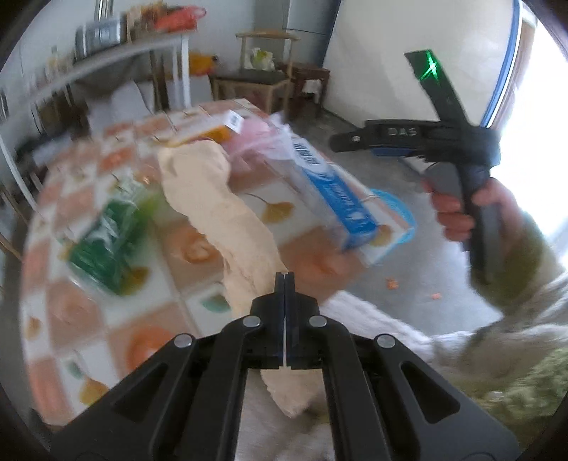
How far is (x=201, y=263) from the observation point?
21.7cm

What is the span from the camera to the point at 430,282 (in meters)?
0.785

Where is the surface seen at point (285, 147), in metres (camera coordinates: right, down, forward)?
(0.000, -0.115, 0.306)

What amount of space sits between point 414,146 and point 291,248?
16.3cm

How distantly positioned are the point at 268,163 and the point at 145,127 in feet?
1.190

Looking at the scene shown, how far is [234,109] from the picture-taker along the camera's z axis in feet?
1.652

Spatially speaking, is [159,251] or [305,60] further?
[305,60]

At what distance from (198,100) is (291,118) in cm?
82.4

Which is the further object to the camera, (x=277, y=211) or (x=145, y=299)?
(x=277, y=211)

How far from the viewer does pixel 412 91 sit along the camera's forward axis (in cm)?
110.7

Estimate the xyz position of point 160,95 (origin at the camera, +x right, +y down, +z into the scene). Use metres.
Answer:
(-0.986, -1.027, 1.289)

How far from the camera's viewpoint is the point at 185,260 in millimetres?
217

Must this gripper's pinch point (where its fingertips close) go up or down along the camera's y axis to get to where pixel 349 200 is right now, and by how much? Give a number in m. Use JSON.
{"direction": "up", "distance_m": 0.064}

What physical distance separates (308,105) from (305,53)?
557mm

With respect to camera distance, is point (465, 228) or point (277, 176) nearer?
point (465, 228)

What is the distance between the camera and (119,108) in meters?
0.956

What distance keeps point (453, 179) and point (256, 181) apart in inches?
10.00

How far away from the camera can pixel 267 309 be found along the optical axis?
0.091 m

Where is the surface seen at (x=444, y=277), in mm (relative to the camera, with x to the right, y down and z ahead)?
(752, 244, 807)

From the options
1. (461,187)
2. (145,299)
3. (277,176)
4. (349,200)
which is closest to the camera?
(461,187)

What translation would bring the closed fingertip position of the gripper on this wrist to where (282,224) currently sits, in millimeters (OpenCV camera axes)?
(-3, -37, 133)

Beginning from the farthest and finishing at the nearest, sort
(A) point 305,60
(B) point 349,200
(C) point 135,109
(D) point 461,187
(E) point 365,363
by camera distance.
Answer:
(A) point 305,60 → (C) point 135,109 → (B) point 349,200 → (D) point 461,187 → (E) point 365,363

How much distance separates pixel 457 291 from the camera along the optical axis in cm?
76.1

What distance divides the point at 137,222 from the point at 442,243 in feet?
4.093

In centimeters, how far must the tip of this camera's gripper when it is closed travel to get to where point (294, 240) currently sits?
12.1

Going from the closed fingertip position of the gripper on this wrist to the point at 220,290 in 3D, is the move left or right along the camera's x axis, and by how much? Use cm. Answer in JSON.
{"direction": "left", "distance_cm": 6.3}

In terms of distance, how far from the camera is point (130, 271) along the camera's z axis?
0.642 feet
